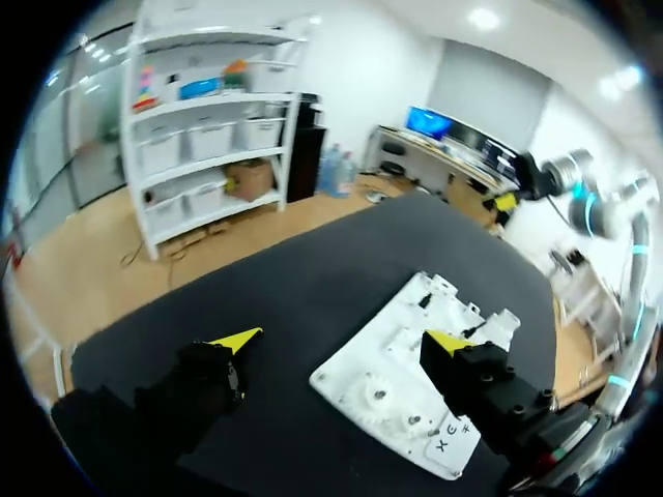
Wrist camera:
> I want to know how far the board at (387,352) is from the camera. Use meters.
approx. 0.27 meters
